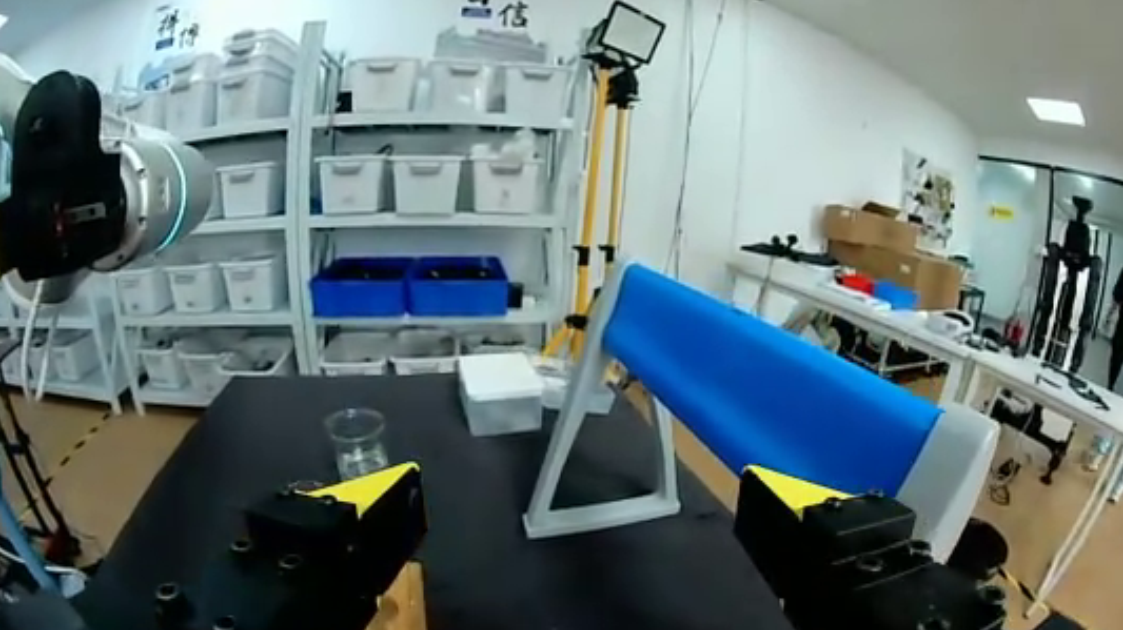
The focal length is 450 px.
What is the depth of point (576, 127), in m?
1.711
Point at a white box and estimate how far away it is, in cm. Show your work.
Position in the image: (498, 382)
Opposite edges: (462, 395), (540, 395)
Apparent size = 540 − 462 = 78 px
Real size ≈ 10.3 cm
Distance from the camera = focal length × real size ÷ apparent size = 450 × 10.3 ÷ 78 = 59.4 cm
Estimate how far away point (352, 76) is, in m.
1.411
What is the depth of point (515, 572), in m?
0.351
